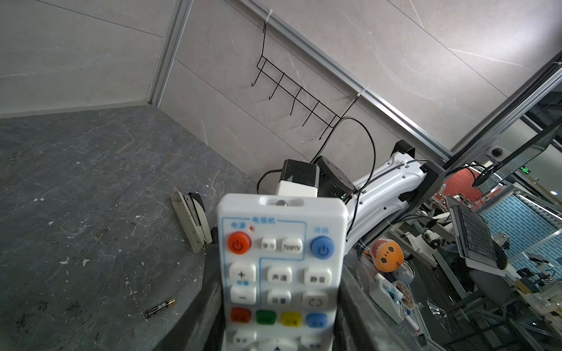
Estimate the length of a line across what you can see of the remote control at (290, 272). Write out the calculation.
Physical size ≈ 4.5 cm
Opposite edges: (221, 272), (341, 272)
Size in pixels = 341 − 221 = 120 px
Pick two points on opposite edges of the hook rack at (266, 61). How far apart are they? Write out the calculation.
Physical size ≈ 34.7 cm
Opposite edges: (260, 55), (341, 117)
Size in pixels = √((341 − 260)² + (117 − 55)²) = 102 px
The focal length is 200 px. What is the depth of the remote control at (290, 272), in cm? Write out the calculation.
Distance from the camera = focal length × physical size / size in pixels = 200 × 4.5 / 120 = 7.5 cm
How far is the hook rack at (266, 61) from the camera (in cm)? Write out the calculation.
Distance from the camera = focal length × physical size / size in pixels = 200 × 34.7 / 102 = 68.0 cm
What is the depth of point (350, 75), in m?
0.622
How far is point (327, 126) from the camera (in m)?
0.712
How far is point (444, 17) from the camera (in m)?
0.546
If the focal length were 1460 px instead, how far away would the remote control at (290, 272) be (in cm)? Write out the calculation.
Distance from the camera = focal length × physical size / size in pixels = 1460 × 4.5 / 120 = 54.8 cm
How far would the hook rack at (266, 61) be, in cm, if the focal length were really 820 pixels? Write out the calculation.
Distance from the camera = focal length × physical size / size in pixels = 820 × 34.7 / 102 = 279.0 cm
